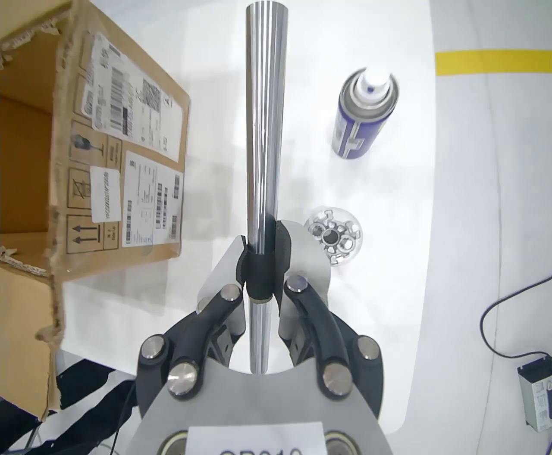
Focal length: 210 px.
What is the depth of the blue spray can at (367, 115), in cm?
16.9
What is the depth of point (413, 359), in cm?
24.3
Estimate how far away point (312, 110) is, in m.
0.26
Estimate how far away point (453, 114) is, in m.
0.69
